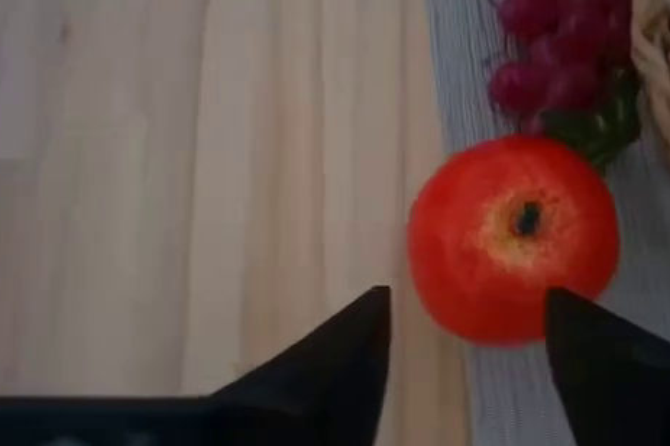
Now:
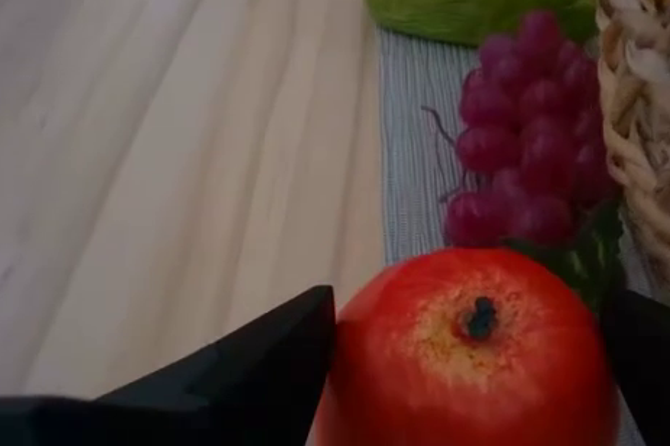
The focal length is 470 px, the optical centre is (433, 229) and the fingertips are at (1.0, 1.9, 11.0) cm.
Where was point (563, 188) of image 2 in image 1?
[592, 56]
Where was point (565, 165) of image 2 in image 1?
[595, 35]
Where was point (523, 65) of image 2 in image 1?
out of view
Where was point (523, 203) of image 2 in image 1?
[557, 71]
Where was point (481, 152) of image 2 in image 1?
[521, 19]
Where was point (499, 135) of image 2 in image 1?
[538, 2]
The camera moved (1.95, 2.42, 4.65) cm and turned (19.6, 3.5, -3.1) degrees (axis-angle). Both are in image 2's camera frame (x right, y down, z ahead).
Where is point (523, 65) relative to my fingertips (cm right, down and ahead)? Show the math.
Match in image 1: out of view, so can't triangulate
Estimated depth ≈ 15.1 cm
Right of the camera = (x - centre x) × depth / focal length = (523 - 433) × 15.1 / 470 = 2.9 cm
Down from the camera = (y - centre y) × depth / focal length = (65 - 229) × 15.1 / 470 = -5.3 cm
From the fingertips = (right, down, depth) - fingertips = (2.9, -5.3, 15.1) - (1.0, 1.9, 11.0) = (1.9, -7.2, 4.1) cm
Is that point where the fingertips would close? no
